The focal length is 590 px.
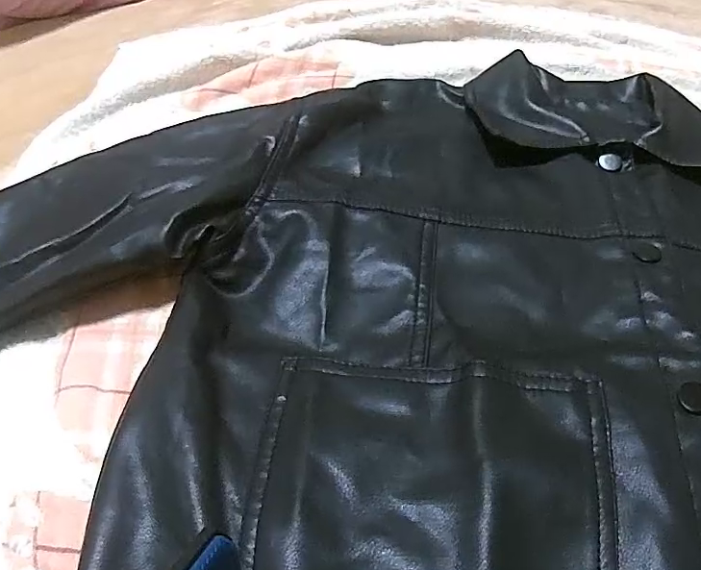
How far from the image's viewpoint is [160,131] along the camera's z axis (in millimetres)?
410

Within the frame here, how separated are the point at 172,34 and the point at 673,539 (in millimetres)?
685

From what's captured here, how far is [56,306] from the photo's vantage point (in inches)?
11.59

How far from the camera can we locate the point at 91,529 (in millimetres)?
191

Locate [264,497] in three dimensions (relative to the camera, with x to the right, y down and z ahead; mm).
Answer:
(-32, 73, 200)

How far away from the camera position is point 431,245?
12.09 inches

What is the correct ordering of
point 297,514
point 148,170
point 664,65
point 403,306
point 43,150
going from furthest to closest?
point 664,65 → point 43,150 → point 148,170 → point 403,306 → point 297,514

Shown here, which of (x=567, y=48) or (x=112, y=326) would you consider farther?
(x=567, y=48)

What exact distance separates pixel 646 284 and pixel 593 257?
3.2 centimetres

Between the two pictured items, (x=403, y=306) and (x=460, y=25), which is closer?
(x=403, y=306)

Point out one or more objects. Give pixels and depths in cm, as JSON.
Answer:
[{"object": "black leather jacket", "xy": [479, 437], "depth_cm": 21.1}]

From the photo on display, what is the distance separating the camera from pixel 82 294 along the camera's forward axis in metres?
0.295

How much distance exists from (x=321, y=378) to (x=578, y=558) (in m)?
0.122

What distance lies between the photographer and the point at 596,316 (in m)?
0.264

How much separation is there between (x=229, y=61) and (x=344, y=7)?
0.186 m

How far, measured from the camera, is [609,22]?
63.8cm

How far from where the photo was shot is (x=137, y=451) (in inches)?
8.27

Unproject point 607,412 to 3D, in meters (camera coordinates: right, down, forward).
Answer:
(0.102, 0.050, 0.216)
